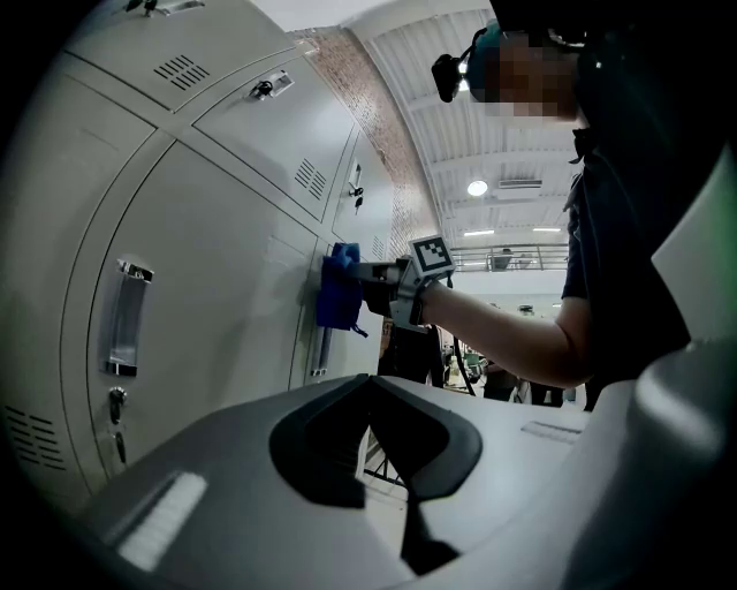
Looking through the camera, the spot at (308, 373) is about 11.1 inches away.
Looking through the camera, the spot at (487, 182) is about 150.0 inches away.
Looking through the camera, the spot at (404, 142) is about 100.7 inches away.
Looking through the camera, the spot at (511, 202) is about 154.1 inches away.
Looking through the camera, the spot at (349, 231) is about 15.5 inches away.
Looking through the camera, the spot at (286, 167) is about 9.3 inches away.
